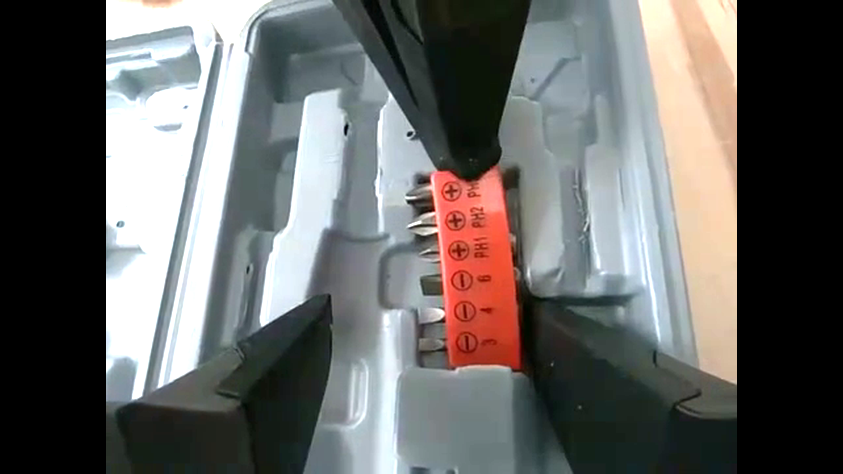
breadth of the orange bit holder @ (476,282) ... 17 mm
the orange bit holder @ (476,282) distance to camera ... 103 mm
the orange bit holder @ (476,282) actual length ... 45 mm
